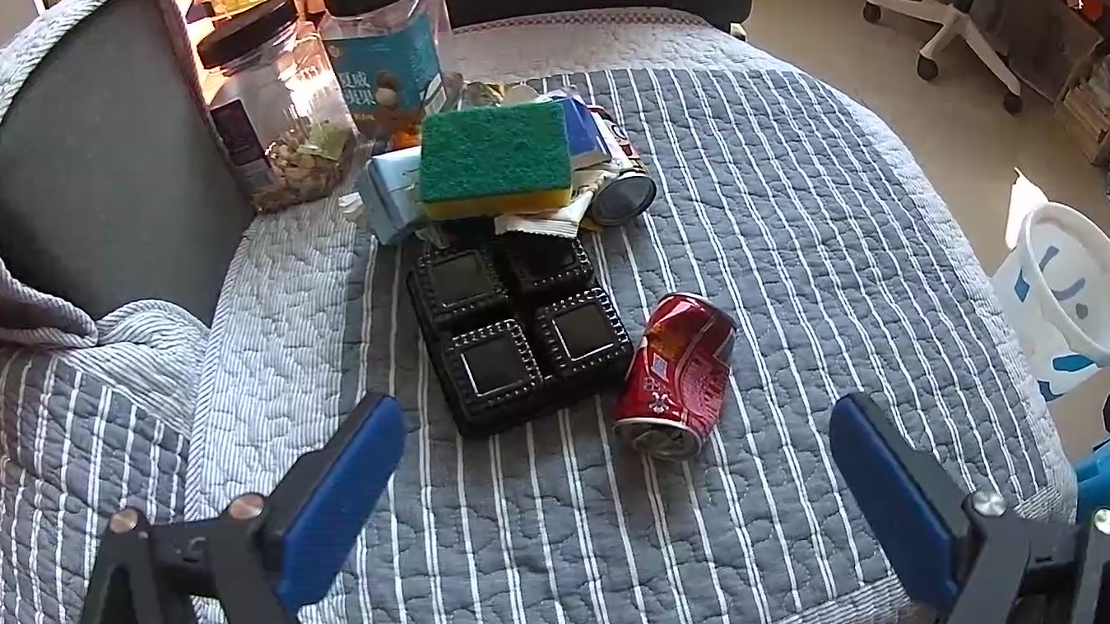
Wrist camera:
(1) If x-coordinates increased from the right edge toward the left edge, would the sponge seen at (502, 159) have a higher x-coordinate than the crushed red can seen at (675, 389)?
a. no b. yes
Solution: b
(2) If the sponge seen at (502, 159) and the crushed red can seen at (675, 389) swapped places, would the sponge seen at (502, 159) end up farther right in the picture?
a. no b. yes
Solution: b
